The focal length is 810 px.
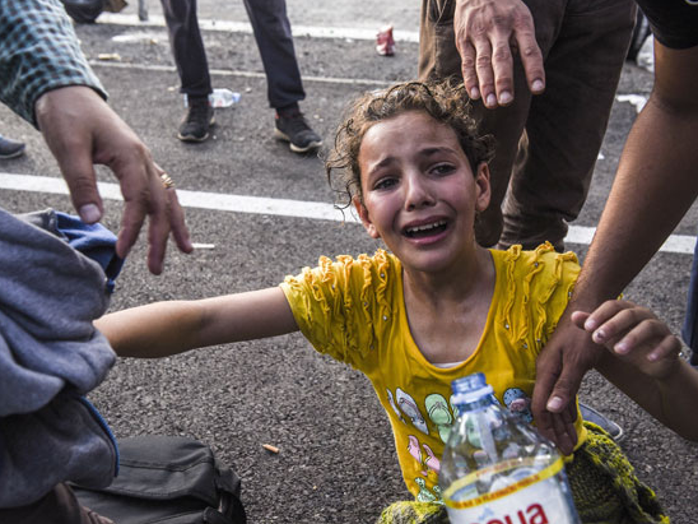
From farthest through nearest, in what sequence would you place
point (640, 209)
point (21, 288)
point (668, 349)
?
point (640, 209)
point (668, 349)
point (21, 288)

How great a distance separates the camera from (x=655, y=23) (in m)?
1.73

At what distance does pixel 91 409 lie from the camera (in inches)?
57.8

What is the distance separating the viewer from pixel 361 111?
225 centimetres

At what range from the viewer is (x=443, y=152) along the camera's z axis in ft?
6.75

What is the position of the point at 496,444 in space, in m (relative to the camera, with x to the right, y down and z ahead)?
(0.30, 0.37, 1.64)

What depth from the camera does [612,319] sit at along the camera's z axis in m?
1.58

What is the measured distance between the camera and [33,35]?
4.77ft

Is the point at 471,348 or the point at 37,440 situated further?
the point at 471,348

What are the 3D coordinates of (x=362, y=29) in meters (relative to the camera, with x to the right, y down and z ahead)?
(0.12, -2.14, 7.46)

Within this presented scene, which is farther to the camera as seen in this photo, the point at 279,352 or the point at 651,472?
the point at 279,352

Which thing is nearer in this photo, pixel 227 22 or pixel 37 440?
pixel 37 440

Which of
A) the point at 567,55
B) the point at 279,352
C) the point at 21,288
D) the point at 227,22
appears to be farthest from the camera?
the point at 227,22

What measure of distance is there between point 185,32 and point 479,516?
4.50 metres

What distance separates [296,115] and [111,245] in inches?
142

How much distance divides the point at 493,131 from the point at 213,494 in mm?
1320

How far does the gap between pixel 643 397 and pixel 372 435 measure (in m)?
1.12

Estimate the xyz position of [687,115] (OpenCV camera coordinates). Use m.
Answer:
(0.78, -0.34, 1.86)

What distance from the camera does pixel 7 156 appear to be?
4995 mm

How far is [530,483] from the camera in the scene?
4.20 feet

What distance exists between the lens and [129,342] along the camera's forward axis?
1.89 metres

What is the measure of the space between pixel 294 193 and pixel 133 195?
125 inches

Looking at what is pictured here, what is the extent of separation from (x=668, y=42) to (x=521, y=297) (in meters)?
0.68
